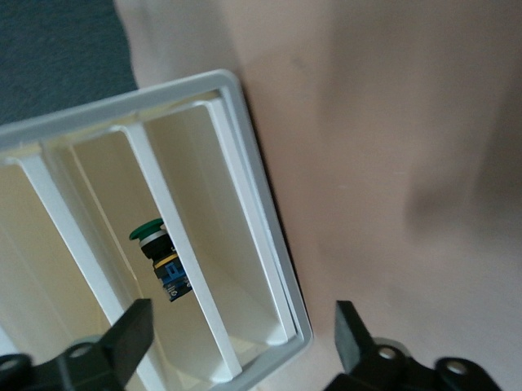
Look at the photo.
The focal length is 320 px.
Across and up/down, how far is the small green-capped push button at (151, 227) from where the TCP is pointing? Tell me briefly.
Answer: 98 mm left and 22 mm up.
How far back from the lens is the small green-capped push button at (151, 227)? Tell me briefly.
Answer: Around 304 mm.
